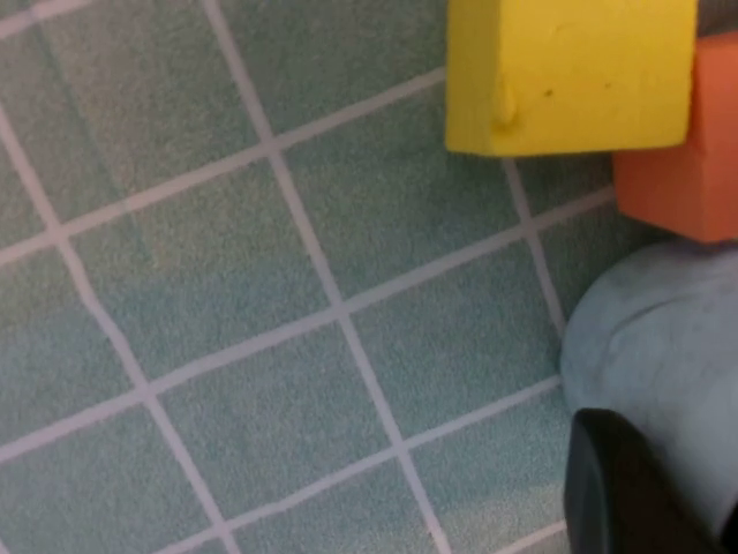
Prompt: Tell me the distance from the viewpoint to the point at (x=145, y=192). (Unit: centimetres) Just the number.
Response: 15.4

